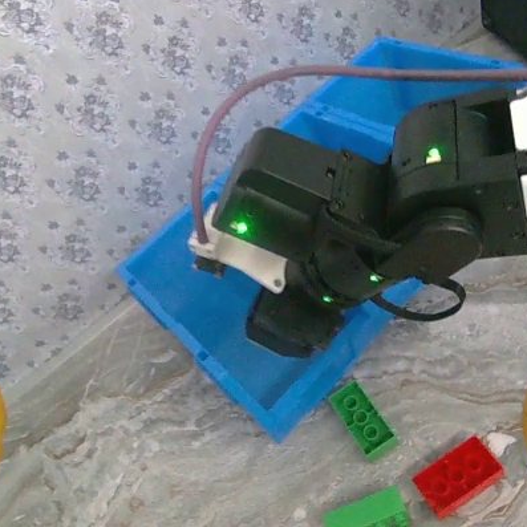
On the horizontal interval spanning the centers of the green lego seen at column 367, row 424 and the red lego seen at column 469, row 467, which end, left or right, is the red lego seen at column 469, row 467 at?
right

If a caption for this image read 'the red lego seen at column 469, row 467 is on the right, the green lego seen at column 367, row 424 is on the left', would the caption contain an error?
no

